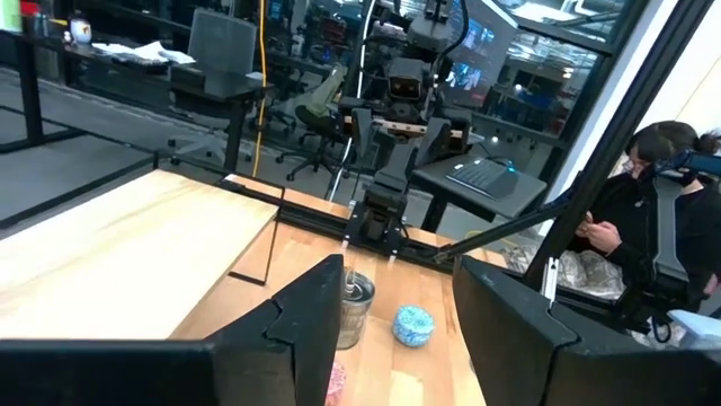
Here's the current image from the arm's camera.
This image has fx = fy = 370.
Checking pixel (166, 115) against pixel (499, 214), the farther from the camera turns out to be pixel (166, 115).
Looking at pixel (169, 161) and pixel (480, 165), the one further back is pixel (169, 161).
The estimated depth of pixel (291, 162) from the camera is 3.35 m.
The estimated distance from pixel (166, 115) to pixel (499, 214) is 3.48 m.
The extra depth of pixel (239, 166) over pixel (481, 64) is 1.50 m.
